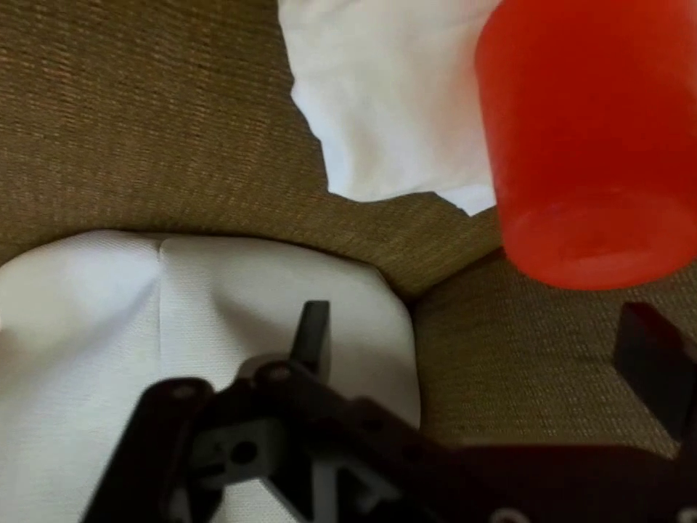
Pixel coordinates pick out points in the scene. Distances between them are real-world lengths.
**Question:** Distance, the spot at pixel [351, 245] to the spot at pixel [626, 316]?
**Answer:** 9.8 inches

**Question:** which is nearer, the spot at pixel [626, 316] or the spot at pixel [3, 385]
**Answer:** the spot at pixel [626, 316]

**Question:** Check whether the distance from the camera to the spot at pixel [666, 148] exceeds 2 inches. Return a boolean.
**Answer:** true

**Question:** Is the spot at pixel [351, 245] less than 8.9 inches away from where the picture was taken? Return a boolean.
**Answer:** false

**Question:** Please identify which of the spot at pixel [27, 202] and the spot at pixel [317, 253] is nearest the camera.
**Answer:** the spot at pixel [27, 202]

